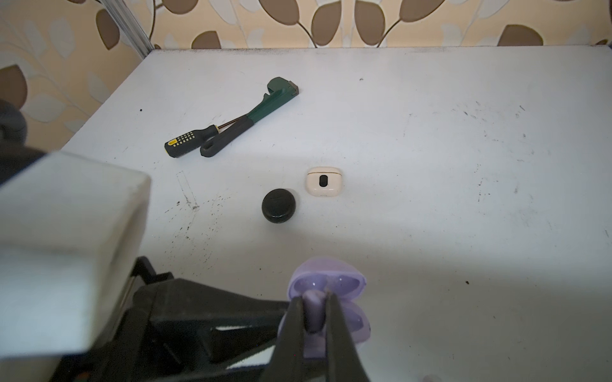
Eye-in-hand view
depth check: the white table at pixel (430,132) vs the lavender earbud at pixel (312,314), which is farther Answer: the white table
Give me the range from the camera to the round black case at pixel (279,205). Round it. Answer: approximately 30 cm
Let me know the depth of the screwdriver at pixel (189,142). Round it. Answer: approximately 38 cm
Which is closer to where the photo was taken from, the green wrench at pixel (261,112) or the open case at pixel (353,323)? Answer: the open case
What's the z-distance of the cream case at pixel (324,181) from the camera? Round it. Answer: approximately 31 cm
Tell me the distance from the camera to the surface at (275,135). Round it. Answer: approximately 40 cm
